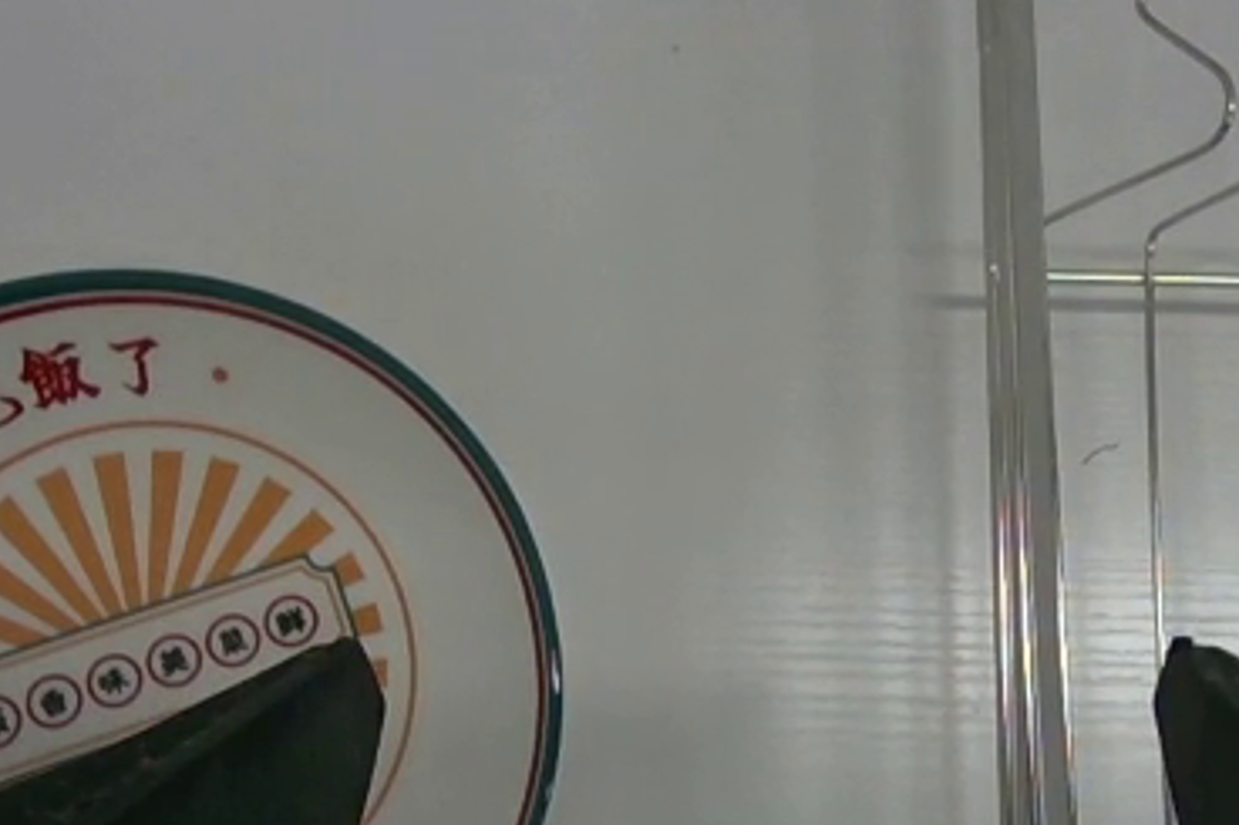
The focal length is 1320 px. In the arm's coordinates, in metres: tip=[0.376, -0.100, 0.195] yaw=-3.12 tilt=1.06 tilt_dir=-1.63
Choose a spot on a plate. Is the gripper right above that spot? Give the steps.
Plate: pixel (62, 506)
Going straight down, the gripper lands at: (679, 716)
Offset right in the image ~ -0.147 m
Offset up in the image ~ 0.049 m
Image right, in the arm's axes = (cos(yaw), sin(yaw)) = (cos(-3.12), sin(-3.12)) = (-1.000, -0.022)
Image up, in the arm's axes = (-sin(yaw), cos(yaw)) = (0.022, -1.000)
Move = offset right * image right + offset up * image up = -0.147 * (-1.000, -0.022) + 0.049 * (0.022, -1.000) = (0.148, -0.046) m
Goal = tip + move = (0.376, -0.100) + (0.148, -0.046) = (0.524, -0.146) m
Length of the move = sqrt(0.148**2 + (-0.046)**2) = 0.155 m
Lined up (within 0.02 m)? 0.155 >= 0.02, so no
